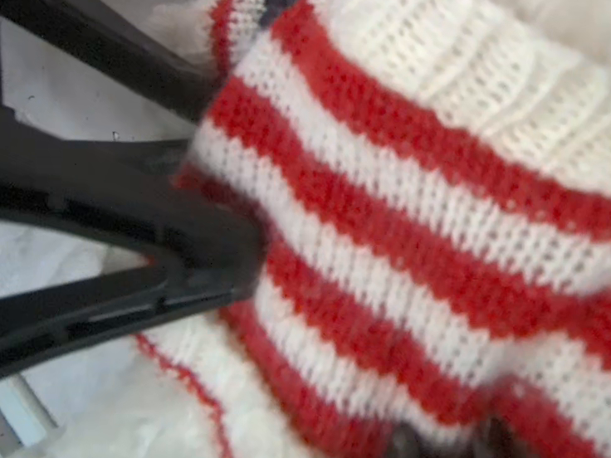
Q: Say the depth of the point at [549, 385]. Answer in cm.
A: Maybe 8.2 cm.
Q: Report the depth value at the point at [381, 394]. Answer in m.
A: I'd say 0.095 m.
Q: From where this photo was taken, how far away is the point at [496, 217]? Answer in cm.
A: 8.2 cm or so.
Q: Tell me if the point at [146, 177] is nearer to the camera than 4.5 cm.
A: no
